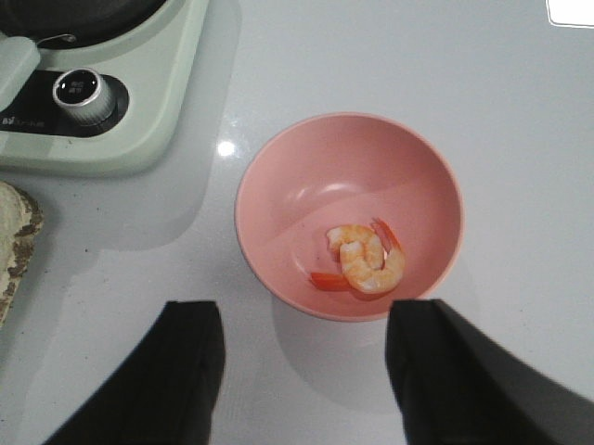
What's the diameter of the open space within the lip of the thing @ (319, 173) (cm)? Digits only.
12.6
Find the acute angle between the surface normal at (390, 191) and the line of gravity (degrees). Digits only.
43
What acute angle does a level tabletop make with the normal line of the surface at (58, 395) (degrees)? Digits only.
90
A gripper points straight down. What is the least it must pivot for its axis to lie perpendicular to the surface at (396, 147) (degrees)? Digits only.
60
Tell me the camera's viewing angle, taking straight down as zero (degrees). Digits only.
22
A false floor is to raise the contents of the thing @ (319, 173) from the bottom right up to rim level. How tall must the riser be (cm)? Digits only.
4.9
